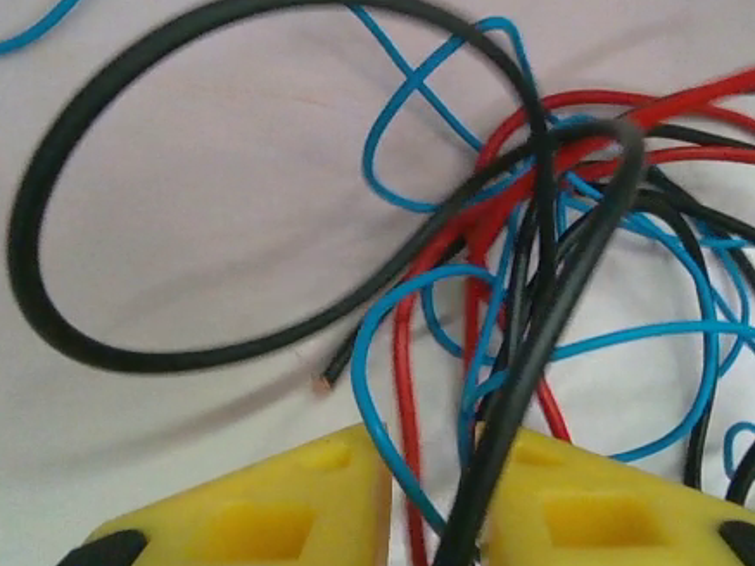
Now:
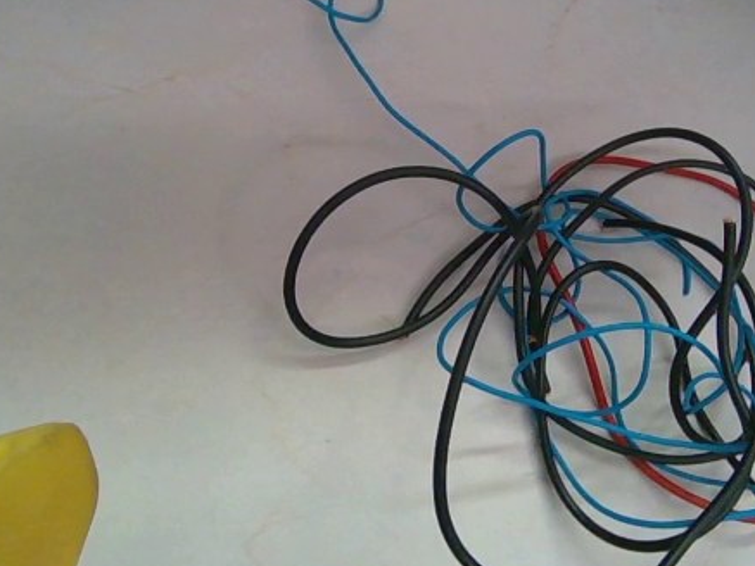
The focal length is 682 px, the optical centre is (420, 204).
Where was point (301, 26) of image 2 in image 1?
out of view
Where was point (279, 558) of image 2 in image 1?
out of view
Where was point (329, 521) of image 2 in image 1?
out of view
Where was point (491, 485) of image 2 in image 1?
out of view
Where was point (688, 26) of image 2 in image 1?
out of view
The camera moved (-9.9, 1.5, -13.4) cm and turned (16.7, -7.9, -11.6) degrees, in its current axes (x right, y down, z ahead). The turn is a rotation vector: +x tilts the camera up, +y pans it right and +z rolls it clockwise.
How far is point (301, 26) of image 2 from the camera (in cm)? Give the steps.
Match in image 1: out of view, so can't triangulate
Depth by eye ≈ 23.8 cm
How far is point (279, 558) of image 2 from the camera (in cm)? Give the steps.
Match in image 1: out of view, so can't triangulate
Depth by eye ≈ 18.3 cm
